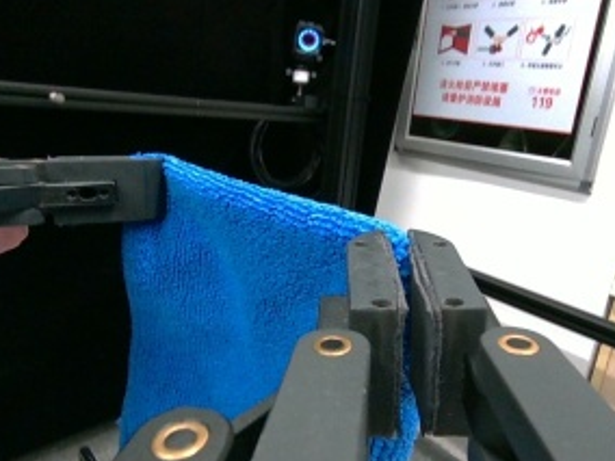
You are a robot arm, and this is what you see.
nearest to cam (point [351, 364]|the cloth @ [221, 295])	point [351, 364]
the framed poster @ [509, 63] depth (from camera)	1.2 metres
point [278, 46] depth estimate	1.3 metres
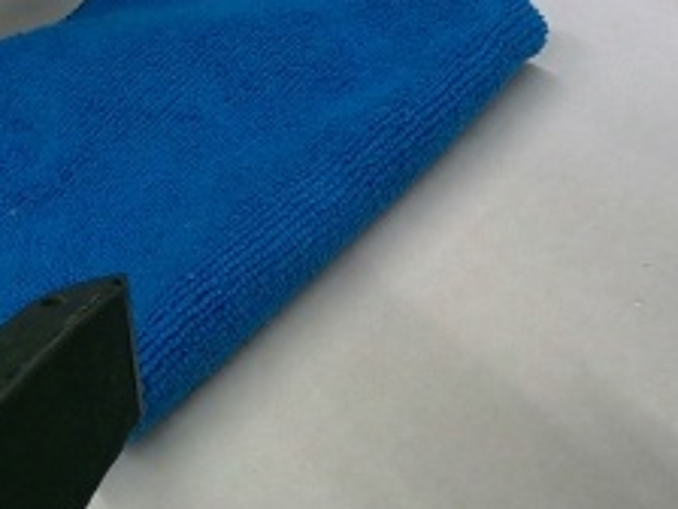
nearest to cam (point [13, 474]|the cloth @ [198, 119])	point [13, 474]
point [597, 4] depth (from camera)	0.2 metres
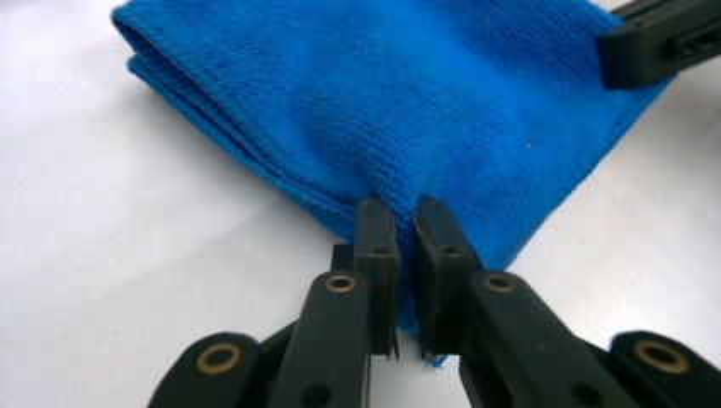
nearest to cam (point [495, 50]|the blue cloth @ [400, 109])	the blue cloth @ [400, 109]
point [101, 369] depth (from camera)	0.1 metres
